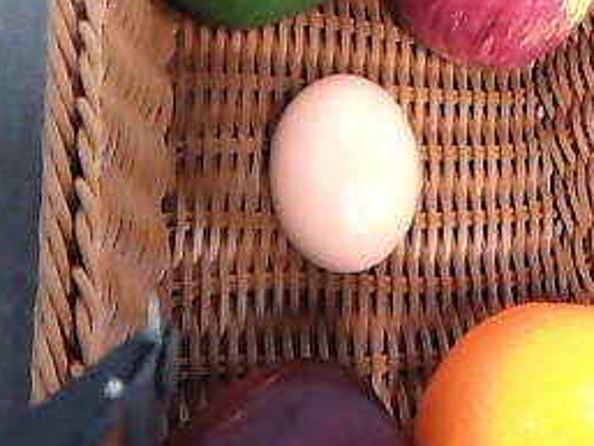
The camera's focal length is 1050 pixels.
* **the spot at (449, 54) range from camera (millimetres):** 334
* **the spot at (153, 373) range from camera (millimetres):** 120
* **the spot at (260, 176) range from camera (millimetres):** 325
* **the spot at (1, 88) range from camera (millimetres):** 327
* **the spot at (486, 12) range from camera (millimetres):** 309
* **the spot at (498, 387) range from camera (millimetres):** 264
